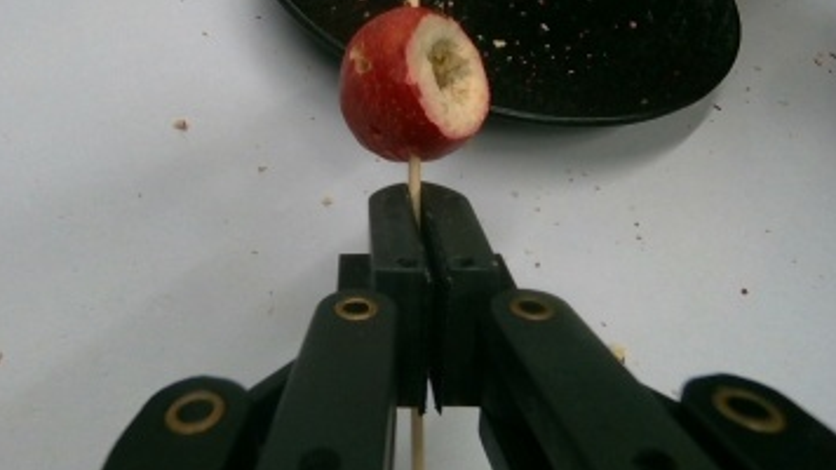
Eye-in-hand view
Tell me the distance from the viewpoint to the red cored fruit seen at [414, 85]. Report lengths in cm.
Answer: Approx. 7.9 cm
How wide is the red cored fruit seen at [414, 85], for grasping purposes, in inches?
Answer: Approx. 1.0 in
